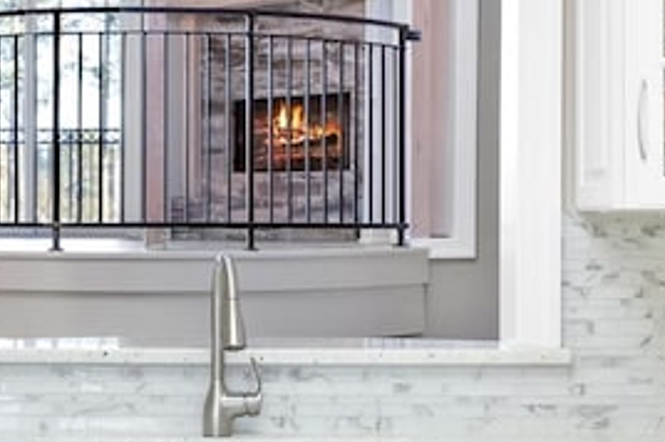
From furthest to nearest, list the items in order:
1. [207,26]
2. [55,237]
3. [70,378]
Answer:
[207,26]
[55,237]
[70,378]

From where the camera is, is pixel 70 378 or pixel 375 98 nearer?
pixel 70 378

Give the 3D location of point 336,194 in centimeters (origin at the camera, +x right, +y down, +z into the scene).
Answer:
(1, -13, 669)

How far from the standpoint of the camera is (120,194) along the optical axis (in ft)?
23.9

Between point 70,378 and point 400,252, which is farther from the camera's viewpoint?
point 400,252

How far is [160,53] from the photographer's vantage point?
24.6ft

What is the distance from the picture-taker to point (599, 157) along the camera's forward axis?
2685 mm

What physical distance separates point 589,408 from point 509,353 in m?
0.21

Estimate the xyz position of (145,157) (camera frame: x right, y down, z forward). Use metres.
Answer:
(-1.09, -0.37, 7.36)

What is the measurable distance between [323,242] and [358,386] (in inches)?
155

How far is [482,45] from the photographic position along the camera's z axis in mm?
5349

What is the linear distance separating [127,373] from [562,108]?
1.10 m

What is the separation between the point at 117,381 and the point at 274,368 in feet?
1.13

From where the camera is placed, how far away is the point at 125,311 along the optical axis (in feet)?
16.0

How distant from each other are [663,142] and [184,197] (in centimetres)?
496

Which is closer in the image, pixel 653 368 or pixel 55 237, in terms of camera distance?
pixel 653 368

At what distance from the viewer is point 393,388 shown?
2809 millimetres

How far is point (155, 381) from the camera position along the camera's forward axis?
9.06 ft

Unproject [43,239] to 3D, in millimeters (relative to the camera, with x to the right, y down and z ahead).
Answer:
(-1514, 96, 6589)

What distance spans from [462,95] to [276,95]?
1.98 metres

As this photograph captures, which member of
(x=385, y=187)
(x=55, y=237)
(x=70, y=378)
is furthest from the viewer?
(x=385, y=187)

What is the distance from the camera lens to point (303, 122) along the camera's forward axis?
21.8 ft

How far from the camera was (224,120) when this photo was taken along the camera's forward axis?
286 inches
